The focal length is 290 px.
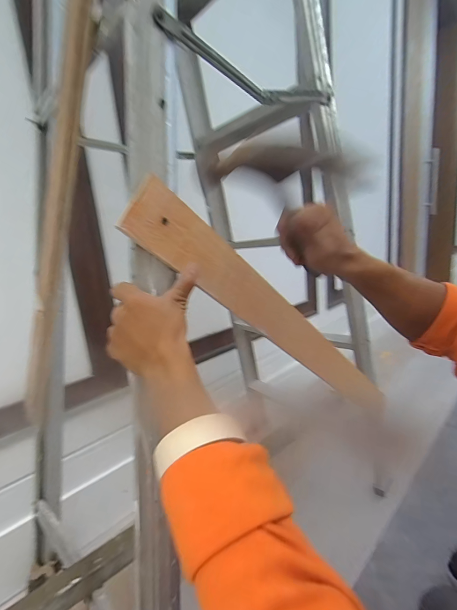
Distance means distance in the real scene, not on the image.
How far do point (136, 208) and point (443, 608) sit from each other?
88.4cm

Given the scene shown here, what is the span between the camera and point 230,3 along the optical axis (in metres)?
0.640

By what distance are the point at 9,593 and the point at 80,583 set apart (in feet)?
1.539

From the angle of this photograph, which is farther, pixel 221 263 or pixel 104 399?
pixel 104 399

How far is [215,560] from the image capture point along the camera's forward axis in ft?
0.577

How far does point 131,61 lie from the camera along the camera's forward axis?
12.11 inches

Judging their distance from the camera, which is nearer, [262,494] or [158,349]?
[262,494]

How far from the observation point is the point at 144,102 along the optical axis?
1.049 ft

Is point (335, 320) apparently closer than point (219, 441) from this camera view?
No

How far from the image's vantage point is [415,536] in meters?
0.785

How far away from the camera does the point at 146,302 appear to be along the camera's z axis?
1.029 ft

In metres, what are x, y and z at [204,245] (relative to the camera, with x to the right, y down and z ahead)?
(-0.031, -0.077, 0.372)

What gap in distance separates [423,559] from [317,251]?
0.925 m

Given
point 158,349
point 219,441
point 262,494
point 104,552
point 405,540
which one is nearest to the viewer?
point 262,494

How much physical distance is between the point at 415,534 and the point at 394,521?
5.0cm

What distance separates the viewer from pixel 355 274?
34.3 centimetres

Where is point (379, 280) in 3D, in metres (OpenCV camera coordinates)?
(0.184, -0.030, 0.347)

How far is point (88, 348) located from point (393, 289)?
77.1 centimetres

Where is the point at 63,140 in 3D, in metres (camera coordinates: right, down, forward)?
(-0.245, -0.244, 0.424)

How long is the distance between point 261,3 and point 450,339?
29.84 inches

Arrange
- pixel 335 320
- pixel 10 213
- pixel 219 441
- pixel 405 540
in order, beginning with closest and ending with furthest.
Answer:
pixel 219 441
pixel 405 540
pixel 10 213
pixel 335 320

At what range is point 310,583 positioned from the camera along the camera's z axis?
0.174 meters

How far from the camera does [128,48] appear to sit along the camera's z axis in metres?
0.306
